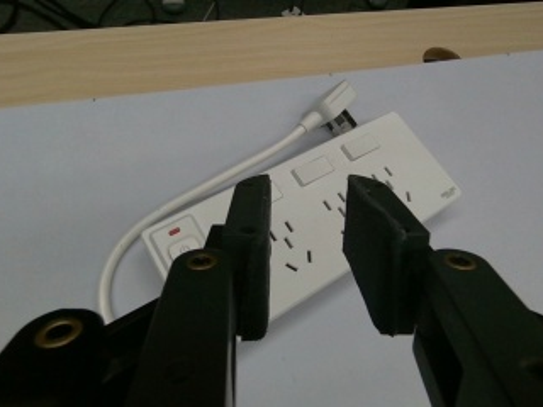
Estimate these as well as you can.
What's the distance from my viewpoint to the plug at 333,105? Around 27.2 centimeters.
Please report the distance between the lens and the surface at 469,122. Around 32.8 centimeters.
How much distance separates the camera from the surface at 525,238? The surface at 525,238 sits about 28.5 centimeters away.
what depth is the power strip at 306,228 at It's roughly 23.8 centimeters from the lens.
I need to know if the surface at 250,70 is closer than 20 centimeters to the camera. no
